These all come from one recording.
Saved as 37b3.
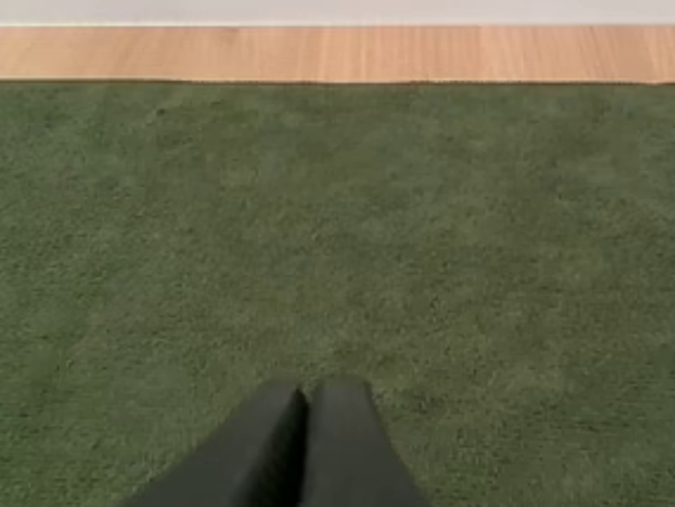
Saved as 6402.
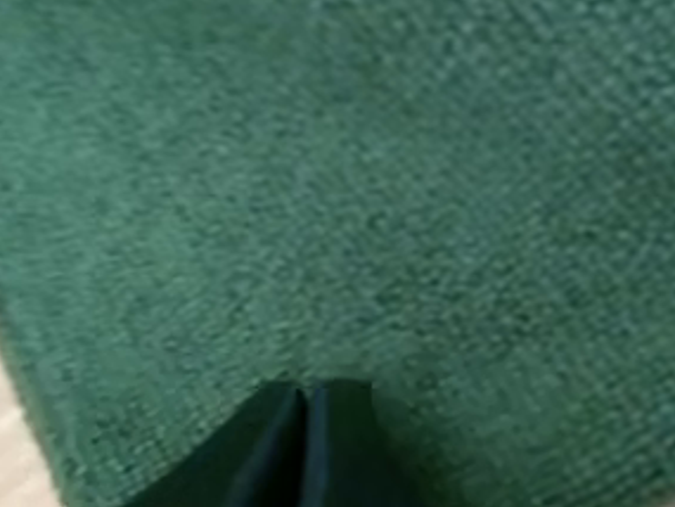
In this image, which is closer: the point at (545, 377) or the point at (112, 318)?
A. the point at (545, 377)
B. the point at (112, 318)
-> A.
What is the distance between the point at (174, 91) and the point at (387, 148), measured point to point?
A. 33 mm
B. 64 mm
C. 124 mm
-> A.
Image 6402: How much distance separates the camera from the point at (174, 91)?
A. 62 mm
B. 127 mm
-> B.
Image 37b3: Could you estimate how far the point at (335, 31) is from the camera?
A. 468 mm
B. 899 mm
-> A.
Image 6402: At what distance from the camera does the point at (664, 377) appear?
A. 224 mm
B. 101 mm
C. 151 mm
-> B.
